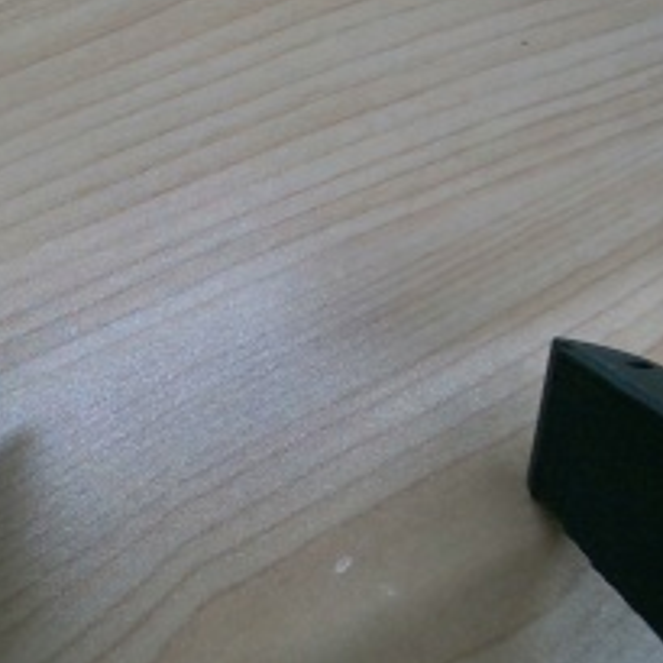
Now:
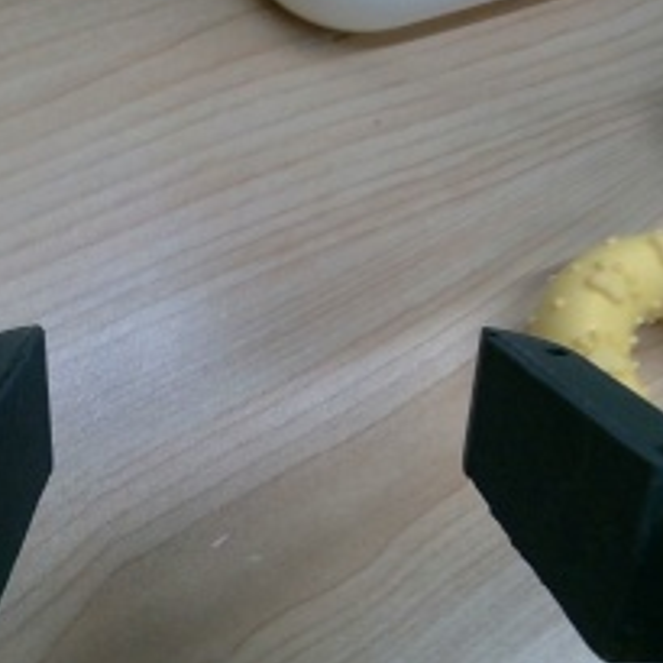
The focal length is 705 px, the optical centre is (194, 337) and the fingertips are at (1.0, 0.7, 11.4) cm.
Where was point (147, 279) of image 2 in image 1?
[240, 230]
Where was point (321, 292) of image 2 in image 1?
[466, 245]
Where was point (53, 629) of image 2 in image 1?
out of view
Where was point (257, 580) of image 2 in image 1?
[396, 623]
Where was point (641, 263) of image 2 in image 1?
out of view
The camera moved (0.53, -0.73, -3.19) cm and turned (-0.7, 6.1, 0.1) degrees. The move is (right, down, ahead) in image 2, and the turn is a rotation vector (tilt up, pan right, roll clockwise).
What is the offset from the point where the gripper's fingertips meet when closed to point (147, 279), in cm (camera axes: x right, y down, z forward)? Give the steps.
In image 1: (240, 230)
Lens distortion: small
With the camera's turn undone = (240, 230) rotated by (0.7, -6.1, -0.1) degrees = (165, 221)
Shift in y = 221 − 279 = -58 px
Pixels from centre = 221 − 337 = -116 px
Depth = (focal length × move down − pixels from centre × move ahead) / shift = (705 × (-0.73) − (-116) × (-3.19)) / (-58) = (-514.65 − 370.04) / (-58) = -884.69 / (-58) = 15.3 cm
Right of the camera = (x − centre x) × depth / focal length = (147 − 194) × 15.3 / 705 = -1.0 cm
Down from the camera = (y − centre y) × depth / focal length = (279 − 337) × 15.3 / 705 = -1.3 cm
Offset = (right, down, depth) − fingertips = (-1.0, -1.3, 15.3) − (1.0, 0.7, 11.4) = (-2.0, -2.0, 3.9) cm
Would the fingertips close on that exact spot? no
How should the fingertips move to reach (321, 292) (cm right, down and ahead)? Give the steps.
In image 1: (466, 245)
Lens distortion: small
With the camera's turn undone = (466, 245) rotated by (0.7, -6.1, -0.1) degrees = (383, 239)
Shift in x = 383 − 321 = 62 px
Pixels from centre = 383 − 194 = 189 px
Depth = (focal length × move right − pixels from centre × move ahead) / shift = (705 × 0.53 − 189 × (-3.19)) / 62 = (373.65 − (-602.91)) / 62 = 976.56 / 62 = 15.8 cm
Right of the camera = (x − centre x) × depth / focal length = (321 − 194) × 15.8 / 705 = 2.8 cm
Down from the camera = (y − centre y) × depth / focal length = (292 − 337) × 15.8 / 705 = -1.0 cm
Offset = (right, down, depth) − fingertips = (2.8, -1.0, 15.8) − (1.0, 0.7, 11.4) = (1.8, -1.7, 4.4) cm
Would the fingertips close on that exact spot? no
